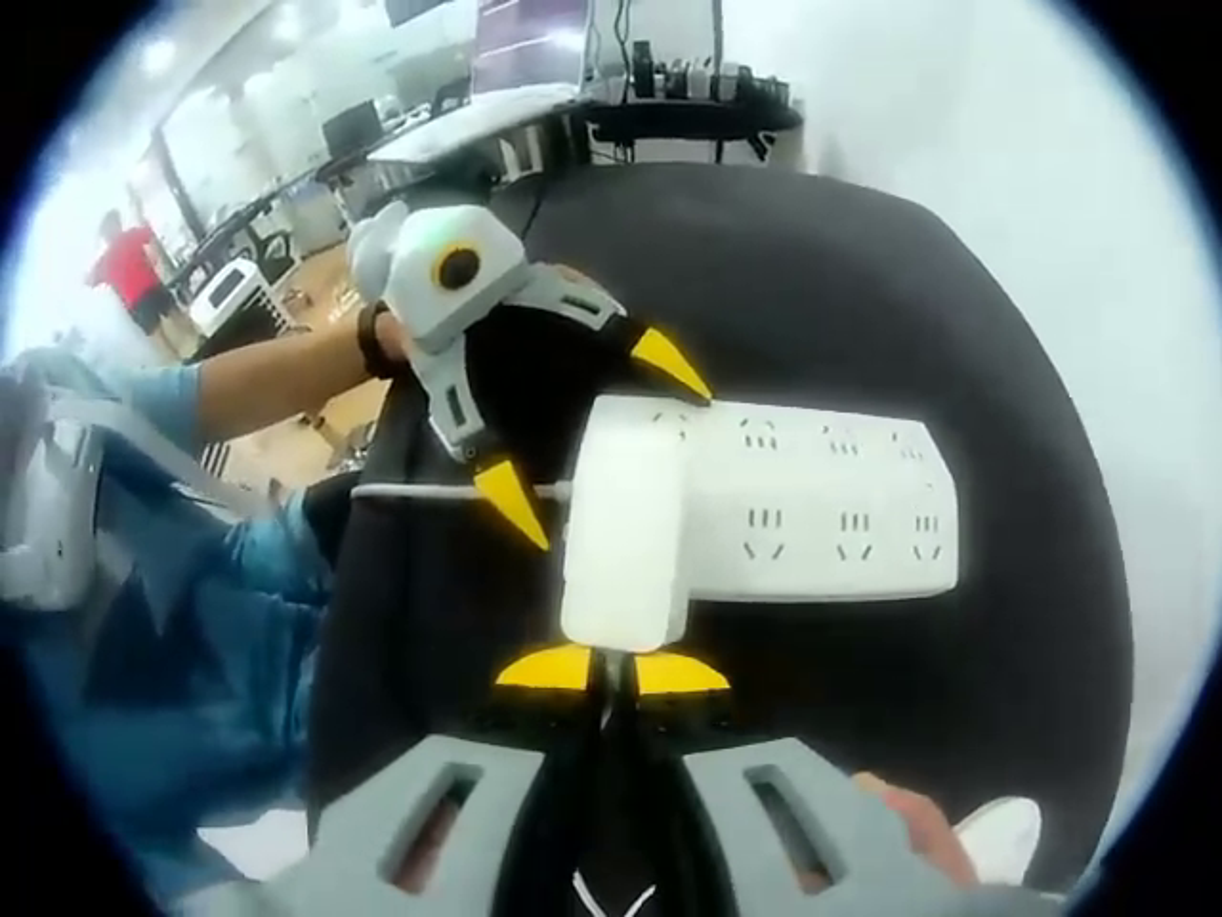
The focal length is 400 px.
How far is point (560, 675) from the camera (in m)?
0.086
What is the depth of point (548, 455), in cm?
23.0
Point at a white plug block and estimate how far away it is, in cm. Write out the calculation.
Location: (625, 564)
Edges: (567, 522), (684, 528)
Apparent span = sqrt((684 - 567)^2 + (528 - 522)^2) = 117 px
Real span ≈ 3.4 cm
Depth = focal length * real span / apparent span = 400 * 3.4 / 117 = 11.6 cm
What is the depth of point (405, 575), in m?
0.199
